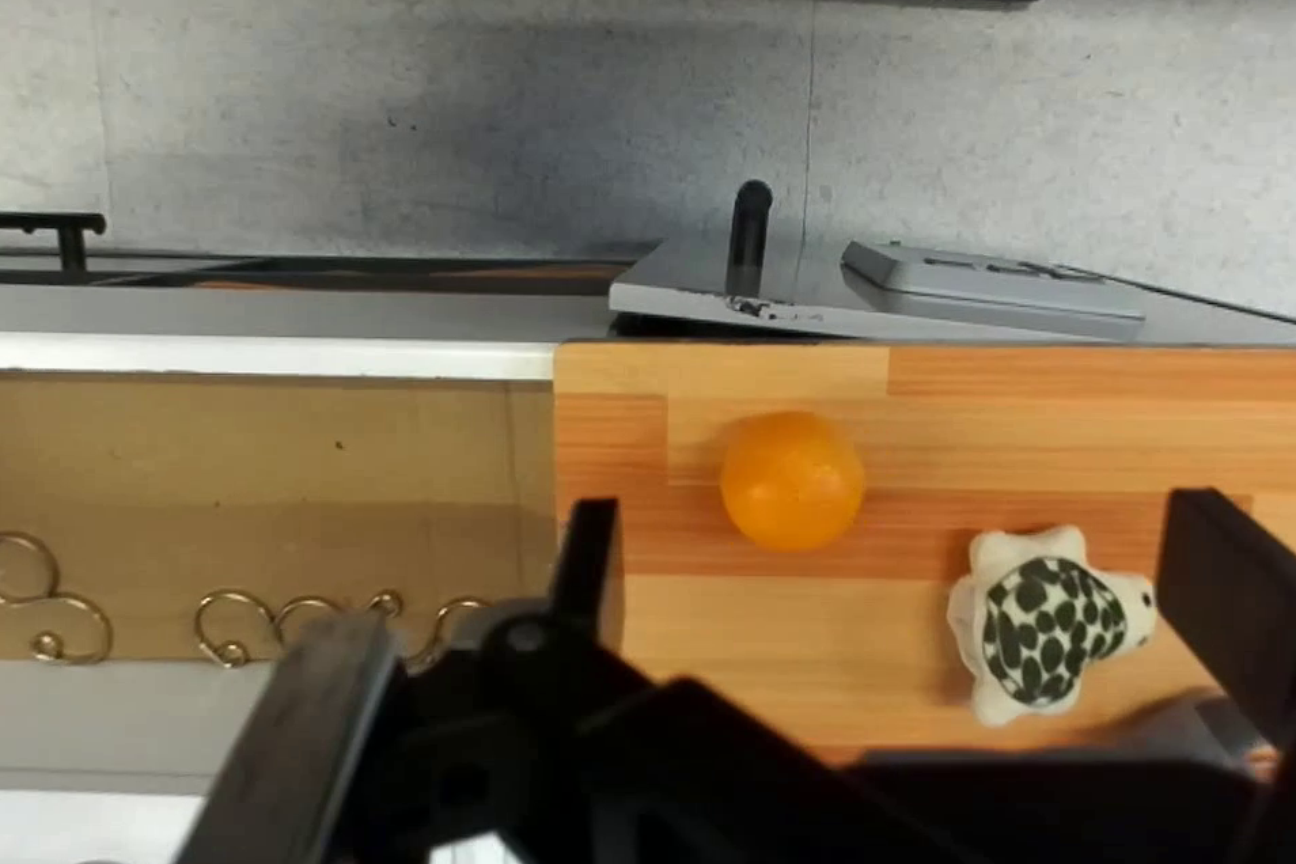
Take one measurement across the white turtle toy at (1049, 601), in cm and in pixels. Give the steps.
True size ≈ 5.3 cm
Opposite edges: (1033, 532), (1073, 706)
Size in pixels = √((1073 − 1033)² + (706 − 532)²) = 179 px
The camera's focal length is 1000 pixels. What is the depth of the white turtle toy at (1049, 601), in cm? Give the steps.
Distance from the camera = focal length × true size ÷ size in pixels = 1000 × 5.3 ÷ 179 = 29.6 cm
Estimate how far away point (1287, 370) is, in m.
0.311
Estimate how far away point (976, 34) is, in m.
0.813
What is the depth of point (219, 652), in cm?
43.8
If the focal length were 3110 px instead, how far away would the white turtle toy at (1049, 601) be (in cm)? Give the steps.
Distance from the camera = focal length × true size ÷ size in pixels = 3110 × 5.3 ÷ 179 = 92.1 cm
